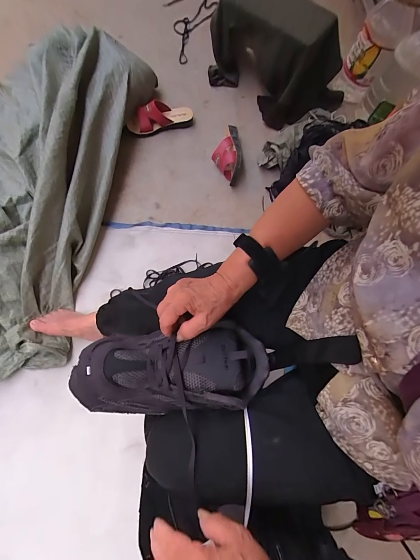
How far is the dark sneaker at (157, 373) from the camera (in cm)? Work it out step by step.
Edge pixels: (69, 379), (270, 366)
Real span across the view ≈ 29.5 cm
Span in pixels = √((270 - 69)² + (379 - 366)²) = 201 px
Focal length ≈ 280 px
Depth = focal length × real span / span in pixels = 280 × 29.5 / 201 = 41.1 cm
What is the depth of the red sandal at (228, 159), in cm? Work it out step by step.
Edge pixels: (229, 125), (232, 186)
Real span across the view ≈ 20.5 cm
Span in pixels = √((232 - 229)² + (186 - 125)²) = 61 px
Depth = focal length × real span / span in pixels = 280 × 20.5 / 61 = 94.1 cm
